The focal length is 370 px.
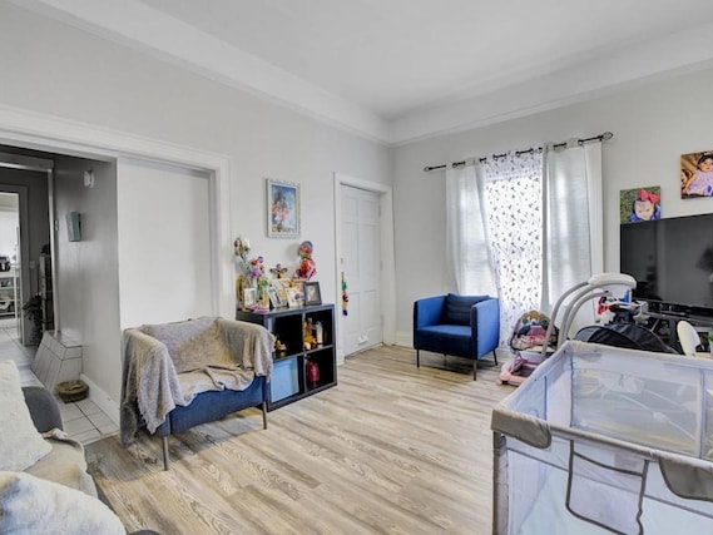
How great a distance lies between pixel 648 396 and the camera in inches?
60.5

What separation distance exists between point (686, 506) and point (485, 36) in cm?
322

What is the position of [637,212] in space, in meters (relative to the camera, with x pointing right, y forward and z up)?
(2.43, 3.18, 0.48)

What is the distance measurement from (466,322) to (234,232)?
2493 millimetres

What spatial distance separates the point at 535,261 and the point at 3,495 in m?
3.92

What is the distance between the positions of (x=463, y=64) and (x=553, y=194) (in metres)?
1.49

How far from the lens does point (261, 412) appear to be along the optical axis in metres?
2.90

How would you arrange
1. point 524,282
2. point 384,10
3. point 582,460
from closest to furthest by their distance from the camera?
point 582,460, point 384,10, point 524,282

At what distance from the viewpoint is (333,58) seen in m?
3.18

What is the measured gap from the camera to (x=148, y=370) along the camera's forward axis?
6.60ft

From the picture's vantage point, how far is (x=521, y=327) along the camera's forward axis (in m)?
3.54

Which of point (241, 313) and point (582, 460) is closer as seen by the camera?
point (582, 460)

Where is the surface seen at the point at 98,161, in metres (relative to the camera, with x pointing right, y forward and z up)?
(-1.92, 2.76, 0.79)

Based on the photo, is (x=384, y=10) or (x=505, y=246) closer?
(x=384, y=10)

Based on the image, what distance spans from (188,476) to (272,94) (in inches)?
116

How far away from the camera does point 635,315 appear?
2.67 meters

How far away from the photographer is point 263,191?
3304mm

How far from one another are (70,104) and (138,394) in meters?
1.75

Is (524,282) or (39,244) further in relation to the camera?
(39,244)

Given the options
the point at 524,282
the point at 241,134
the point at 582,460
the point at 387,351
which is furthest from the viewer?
the point at 387,351

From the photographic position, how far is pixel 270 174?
3.36m

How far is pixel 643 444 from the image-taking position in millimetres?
1537

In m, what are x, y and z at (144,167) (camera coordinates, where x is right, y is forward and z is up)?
(-1.51, 2.65, 0.71)
